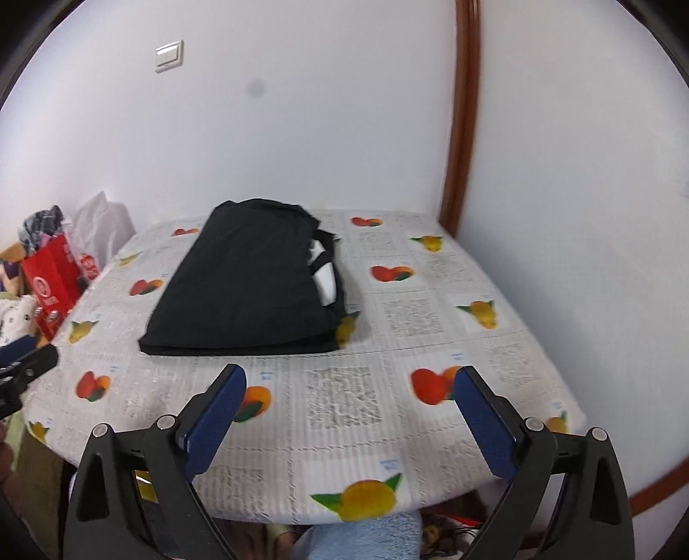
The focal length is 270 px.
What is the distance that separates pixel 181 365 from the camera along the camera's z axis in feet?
0.957

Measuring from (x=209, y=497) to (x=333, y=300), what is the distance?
28.2 cm

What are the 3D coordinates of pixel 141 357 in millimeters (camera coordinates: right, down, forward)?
(-298, 97, 288)

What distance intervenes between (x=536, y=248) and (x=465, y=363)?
29.4 centimetres

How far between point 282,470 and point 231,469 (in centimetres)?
5.2

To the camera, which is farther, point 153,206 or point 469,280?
point 153,206

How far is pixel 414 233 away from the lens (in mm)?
646

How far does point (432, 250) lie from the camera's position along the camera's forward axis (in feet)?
1.906

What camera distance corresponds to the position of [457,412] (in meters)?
0.268

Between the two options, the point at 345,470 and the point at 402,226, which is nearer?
the point at 345,470

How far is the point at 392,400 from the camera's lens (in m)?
0.285

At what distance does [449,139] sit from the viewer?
65.0 centimetres

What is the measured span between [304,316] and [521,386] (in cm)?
30.8

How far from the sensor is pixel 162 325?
0.970 feet

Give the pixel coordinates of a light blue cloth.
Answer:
(362, 539)

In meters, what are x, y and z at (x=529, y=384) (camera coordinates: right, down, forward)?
(0.252, 0.132, 0.291)

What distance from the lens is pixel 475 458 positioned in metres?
0.218

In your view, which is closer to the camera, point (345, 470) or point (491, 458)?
point (491, 458)
